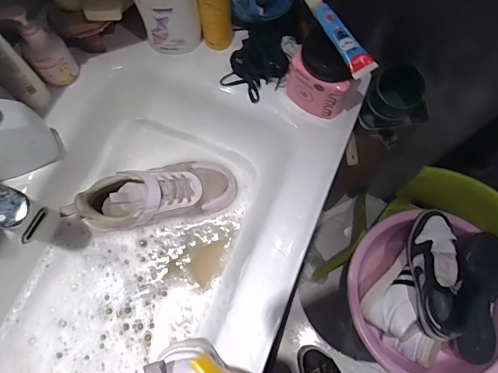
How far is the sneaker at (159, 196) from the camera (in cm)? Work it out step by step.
Opposite edges: (60, 212), (236, 181)
True span across the view ≈ 26.7 cm
Apparent span = √((236 - 60)² + (212 - 181)²) = 179 px
Focal length ≈ 400 px
Distance = focal length · true span / apparent span = 400 · 26.7 / 179 = 59.7 cm
